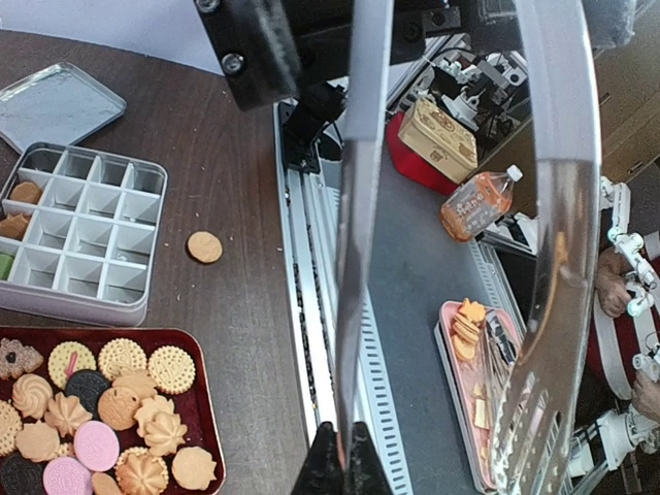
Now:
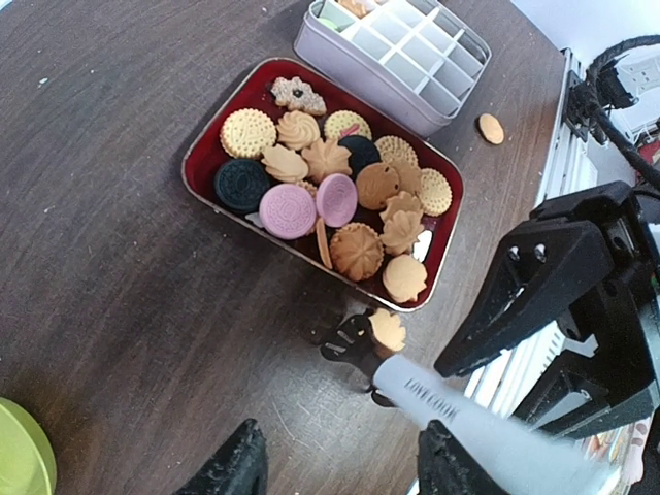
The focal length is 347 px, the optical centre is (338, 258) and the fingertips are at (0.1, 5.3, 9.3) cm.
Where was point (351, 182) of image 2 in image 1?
[97, 423]
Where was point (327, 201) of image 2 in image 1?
[89, 456]
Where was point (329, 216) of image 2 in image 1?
[100, 464]
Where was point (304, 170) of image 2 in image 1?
[56, 439]
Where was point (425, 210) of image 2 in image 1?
[175, 394]
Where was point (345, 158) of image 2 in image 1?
[78, 405]
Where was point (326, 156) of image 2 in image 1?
[62, 415]
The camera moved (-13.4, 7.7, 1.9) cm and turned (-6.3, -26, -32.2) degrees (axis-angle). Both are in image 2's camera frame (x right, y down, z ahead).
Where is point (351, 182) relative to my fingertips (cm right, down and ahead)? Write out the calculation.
Same point in image 1: (97, 423)
Lens distortion: too large to triangulate
Depth ≈ 29.0 cm
Right of the camera = (x − centre x) × depth ÷ focal length = (351 − 338) × 29.0 ÷ 347 = 1.1 cm
Down from the camera = (y − centre y) × depth ÷ focal length = (182 − 258) × 29.0 ÷ 347 = -6.4 cm
From the fingertips = (right, down, depth) − fingertips = (1.1, -6.4, 29.0) − (0.1, 5.3, 9.3) = (1.0, -11.7, 19.7) cm
Would the fingertips close on that exact spot? no
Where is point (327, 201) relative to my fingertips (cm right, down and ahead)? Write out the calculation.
Same point in image 1: (89, 456)
Lens distortion: too large to triangulate
Depth ≈ 27.6 cm
Right of the camera = (x − centre x) × depth ÷ focal length = (327 − 338) × 27.6 ÷ 347 = -0.9 cm
Down from the camera = (y − centre y) × depth ÷ focal length = (201 − 258) × 27.6 ÷ 347 = -4.5 cm
From the fingertips = (right, down, depth) − fingertips = (-0.9, -4.5, 27.6) − (0.1, 5.3, 9.3) = (-1.0, -9.8, 18.3) cm
Would the fingertips close on that exact spot? no
